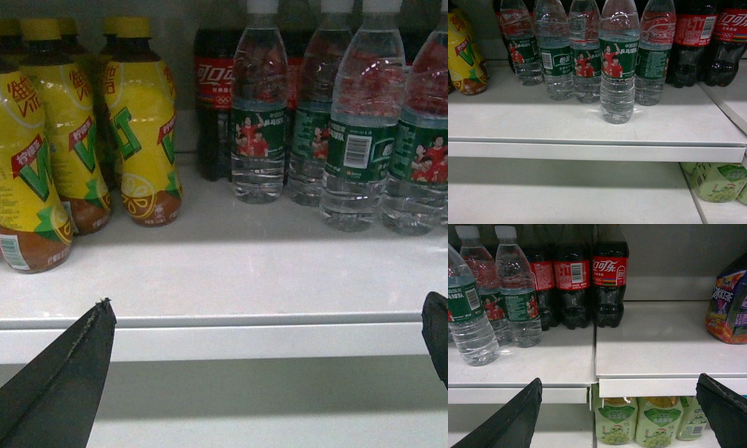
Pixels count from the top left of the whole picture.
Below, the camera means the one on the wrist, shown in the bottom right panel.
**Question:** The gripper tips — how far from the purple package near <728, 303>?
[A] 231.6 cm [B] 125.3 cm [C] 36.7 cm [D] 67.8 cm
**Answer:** C

